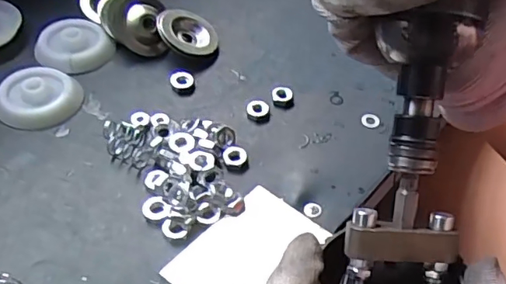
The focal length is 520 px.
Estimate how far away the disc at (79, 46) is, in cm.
34.8
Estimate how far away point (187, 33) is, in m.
0.353
